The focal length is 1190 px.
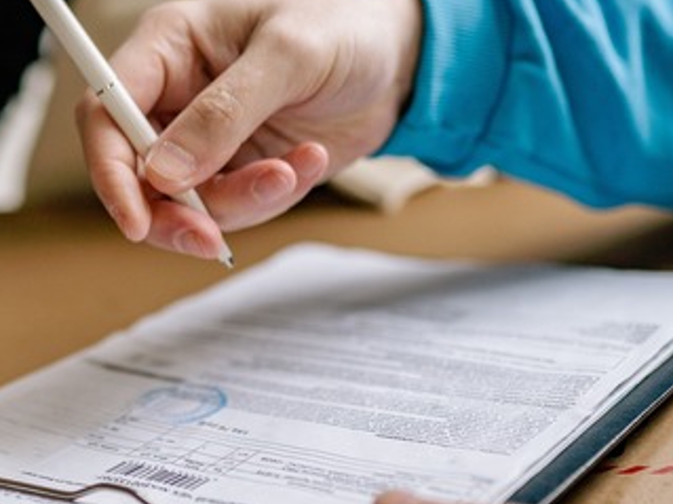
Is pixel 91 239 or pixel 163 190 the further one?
pixel 91 239

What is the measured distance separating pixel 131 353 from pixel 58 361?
0.04m

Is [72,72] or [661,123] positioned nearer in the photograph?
[661,123]

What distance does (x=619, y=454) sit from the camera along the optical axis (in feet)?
1.27

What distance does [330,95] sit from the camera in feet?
1.64

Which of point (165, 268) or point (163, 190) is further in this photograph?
point (165, 268)

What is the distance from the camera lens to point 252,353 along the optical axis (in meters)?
0.46

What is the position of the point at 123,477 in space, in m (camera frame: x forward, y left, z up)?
(0.36, 0.06, -0.07)

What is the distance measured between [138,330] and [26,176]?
0.31 m

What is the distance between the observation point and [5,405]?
421mm

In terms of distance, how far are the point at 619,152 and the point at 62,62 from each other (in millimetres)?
368

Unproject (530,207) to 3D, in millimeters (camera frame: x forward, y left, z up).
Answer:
(665, -103, 24)

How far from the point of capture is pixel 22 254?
644 mm

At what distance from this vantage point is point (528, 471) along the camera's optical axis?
1.16 feet

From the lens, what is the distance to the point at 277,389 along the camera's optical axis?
425mm

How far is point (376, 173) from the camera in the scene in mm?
679

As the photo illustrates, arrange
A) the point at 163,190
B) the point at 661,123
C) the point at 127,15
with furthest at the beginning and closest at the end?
the point at 127,15 > the point at 661,123 > the point at 163,190

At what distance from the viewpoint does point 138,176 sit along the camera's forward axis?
0.44 metres

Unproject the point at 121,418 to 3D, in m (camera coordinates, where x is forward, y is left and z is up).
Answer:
(0.40, 0.07, -0.06)

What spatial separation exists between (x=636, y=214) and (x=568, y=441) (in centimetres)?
29

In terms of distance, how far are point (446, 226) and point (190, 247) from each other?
24 centimetres

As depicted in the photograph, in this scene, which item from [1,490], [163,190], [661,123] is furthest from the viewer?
[661,123]

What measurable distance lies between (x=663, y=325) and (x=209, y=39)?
210 millimetres
